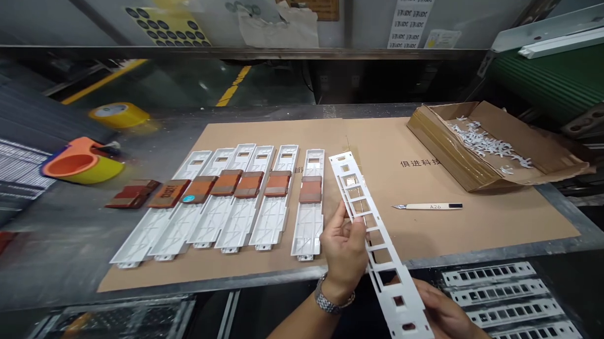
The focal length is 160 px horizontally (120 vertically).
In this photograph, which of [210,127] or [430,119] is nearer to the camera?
[430,119]

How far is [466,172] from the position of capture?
0.888 ft

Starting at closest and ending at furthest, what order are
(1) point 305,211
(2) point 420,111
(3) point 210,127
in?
(1) point 305,211 < (2) point 420,111 < (3) point 210,127

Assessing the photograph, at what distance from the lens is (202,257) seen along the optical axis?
1.150 ft

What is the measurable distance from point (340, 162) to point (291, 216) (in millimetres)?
189

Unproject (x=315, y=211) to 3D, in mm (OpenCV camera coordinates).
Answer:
(30, 120, 340)

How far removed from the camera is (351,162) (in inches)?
10.18

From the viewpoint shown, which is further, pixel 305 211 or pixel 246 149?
pixel 246 149

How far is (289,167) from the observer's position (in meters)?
0.436

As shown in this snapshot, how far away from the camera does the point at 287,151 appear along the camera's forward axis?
47.7 centimetres

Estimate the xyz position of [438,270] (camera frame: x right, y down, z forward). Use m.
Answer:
(0.437, 0.445, 0.403)

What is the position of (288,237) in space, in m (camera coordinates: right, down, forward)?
(-0.023, 0.177, 0.327)

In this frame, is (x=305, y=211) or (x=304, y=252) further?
(x=305, y=211)

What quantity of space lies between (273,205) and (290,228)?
0.252 feet

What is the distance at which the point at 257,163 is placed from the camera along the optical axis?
47.4 cm

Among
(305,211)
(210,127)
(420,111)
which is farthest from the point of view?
(210,127)

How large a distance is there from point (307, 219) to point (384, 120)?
1.559ft

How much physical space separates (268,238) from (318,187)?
0.517 feet

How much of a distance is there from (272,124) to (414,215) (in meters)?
0.558

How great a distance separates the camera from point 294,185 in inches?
15.70

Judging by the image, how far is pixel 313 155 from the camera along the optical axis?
44.4cm

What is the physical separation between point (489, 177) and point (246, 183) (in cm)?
53.3

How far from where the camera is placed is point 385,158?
39.1cm
